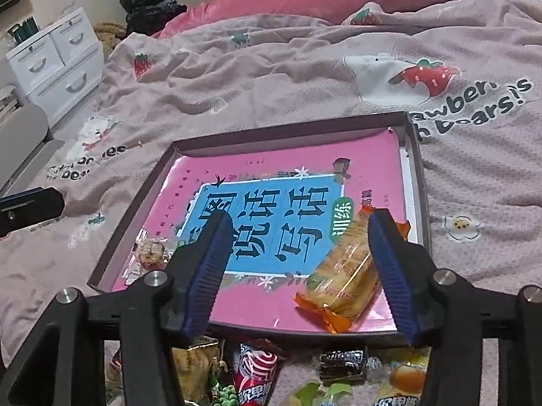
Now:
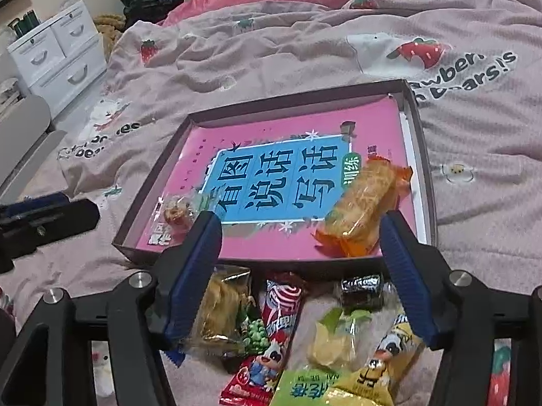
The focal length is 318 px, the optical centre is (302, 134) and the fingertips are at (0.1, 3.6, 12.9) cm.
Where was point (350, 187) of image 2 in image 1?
[338, 242]
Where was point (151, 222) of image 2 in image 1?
[128, 263]
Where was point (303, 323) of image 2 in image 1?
[277, 392]
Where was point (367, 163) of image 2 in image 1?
[359, 214]
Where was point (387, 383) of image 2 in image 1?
out of view
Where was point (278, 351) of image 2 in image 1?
out of view
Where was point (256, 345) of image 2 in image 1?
out of view
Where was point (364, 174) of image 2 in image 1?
[354, 229]
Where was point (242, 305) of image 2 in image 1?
[213, 370]
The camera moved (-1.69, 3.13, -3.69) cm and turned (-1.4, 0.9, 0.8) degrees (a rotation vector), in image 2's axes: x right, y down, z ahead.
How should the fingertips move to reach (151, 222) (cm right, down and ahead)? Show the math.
Match in image 1: (128, 263)
Lens distortion: too large to triangulate
Estimated depth ≈ 32.3 cm
Right of the camera ≈ -17.2 cm
Down from the camera ≈ 10.0 cm
From the fingertips = (right, down, depth) − fingertips = (-17.2, 10.0, 32.3) − (0.1, 3.6, 12.9) = (-17.3, 6.4, 19.4) cm
Between the fingers? no
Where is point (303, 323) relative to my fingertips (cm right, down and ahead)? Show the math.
Match in image 1: (277, 392)
Lens distortion: too large to triangulate
Estimated depth ≈ 20.3 cm
Right of the camera ≈ 0.0 cm
Down from the camera ≈ 13.9 cm
From the fingertips = (right, down, depth) − fingertips = (0.0, 13.9, 20.3) − (0.1, 3.6, 12.9) = (-0.1, 10.3, 7.4) cm
Between the fingers? no
